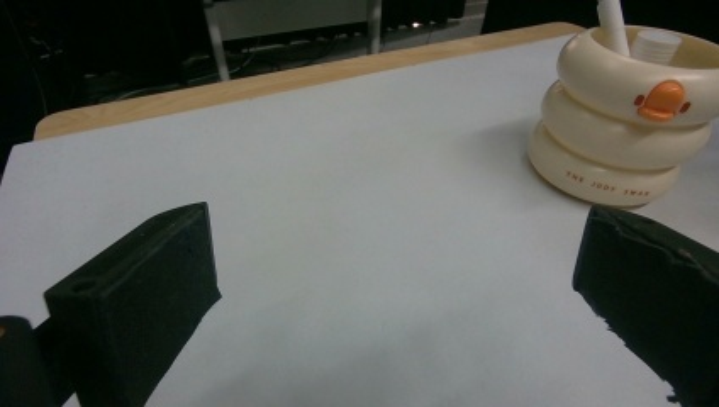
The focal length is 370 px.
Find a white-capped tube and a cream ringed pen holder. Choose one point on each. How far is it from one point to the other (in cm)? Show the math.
White-capped tube: pixel (658, 43), depth ≈ 23.6 cm
Cream ringed pen holder: pixel (619, 119), depth ≈ 22.1 cm
Gap across the image ≈ 6.4 cm
Depth gap = 23.6 − 22.1 = 1.5 cm
Straight-line distance = √(gap across the image² + depth gap²) = √(6.4² + 1.5²) = 6.6 cm
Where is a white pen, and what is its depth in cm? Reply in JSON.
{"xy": [613, 26], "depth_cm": 23.4}
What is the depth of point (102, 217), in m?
0.245
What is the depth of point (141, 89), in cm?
170.5
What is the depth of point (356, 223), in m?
0.247
